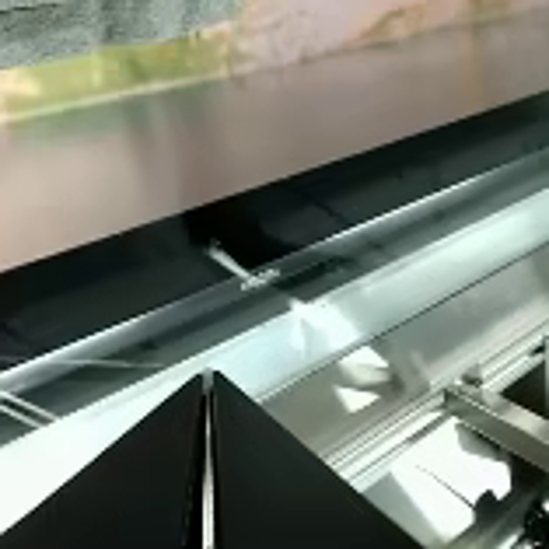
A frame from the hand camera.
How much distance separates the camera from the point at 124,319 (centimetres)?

40.7 cm.

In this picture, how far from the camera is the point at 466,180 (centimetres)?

It's about 59.6 cm away.

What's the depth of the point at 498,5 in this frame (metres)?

The camera is 0.590 m from the point at 498,5.

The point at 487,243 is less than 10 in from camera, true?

no

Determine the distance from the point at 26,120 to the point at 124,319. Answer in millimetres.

The distance is about 107 mm.

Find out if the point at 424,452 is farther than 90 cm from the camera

no

